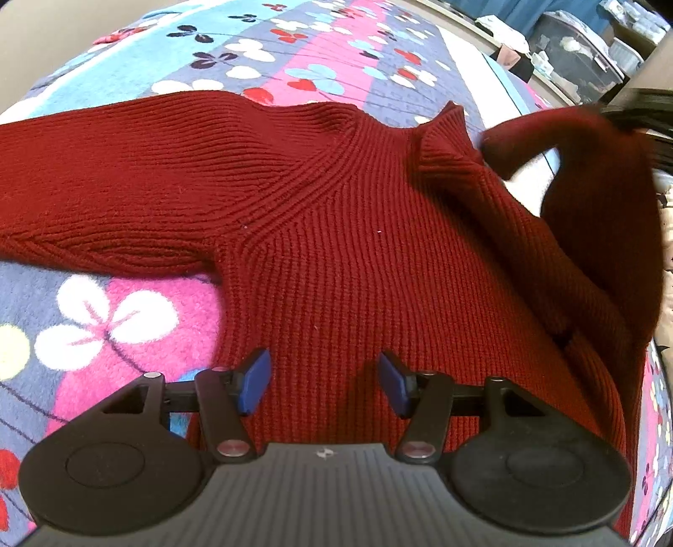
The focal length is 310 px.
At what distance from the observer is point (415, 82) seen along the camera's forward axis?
41.5 cm

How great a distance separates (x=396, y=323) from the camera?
17.9cm

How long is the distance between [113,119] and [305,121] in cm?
16.4

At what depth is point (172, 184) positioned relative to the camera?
0.171 m

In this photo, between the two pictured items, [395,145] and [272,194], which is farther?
[395,145]

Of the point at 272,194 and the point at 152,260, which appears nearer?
the point at 152,260

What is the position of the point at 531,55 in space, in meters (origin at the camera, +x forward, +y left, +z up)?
(1.223, -1.244, 1.382)

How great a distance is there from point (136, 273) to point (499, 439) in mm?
177

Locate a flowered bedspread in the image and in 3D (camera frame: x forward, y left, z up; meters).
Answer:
(105,320), at (0.137, 0.119, -0.021)

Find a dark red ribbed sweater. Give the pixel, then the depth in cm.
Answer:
(337,236), 19.5 cm

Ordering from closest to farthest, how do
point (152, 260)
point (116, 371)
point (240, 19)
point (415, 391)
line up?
point (415, 391) → point (116, 371) → point (152, 260) → point (240, 19)

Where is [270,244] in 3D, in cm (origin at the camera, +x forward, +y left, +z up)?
(17.3, 3.2, 2.1)

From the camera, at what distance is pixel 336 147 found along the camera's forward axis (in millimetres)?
233

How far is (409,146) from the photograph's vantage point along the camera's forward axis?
0.858 ft

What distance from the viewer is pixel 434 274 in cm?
20.8

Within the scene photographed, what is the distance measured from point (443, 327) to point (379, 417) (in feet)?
0.238

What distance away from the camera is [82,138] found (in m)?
0.162

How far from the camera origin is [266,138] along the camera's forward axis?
0.699ft

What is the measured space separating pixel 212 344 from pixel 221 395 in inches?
3.08
